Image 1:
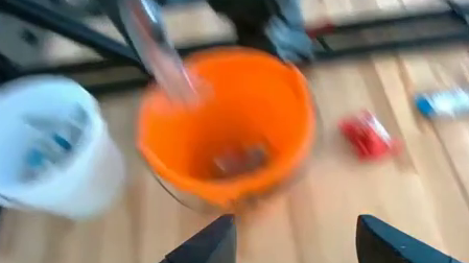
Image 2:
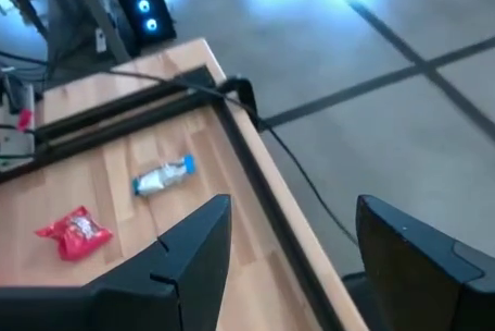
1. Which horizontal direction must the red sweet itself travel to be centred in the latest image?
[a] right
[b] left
[a]
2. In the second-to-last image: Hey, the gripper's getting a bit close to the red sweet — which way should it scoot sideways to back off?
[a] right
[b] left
[b]
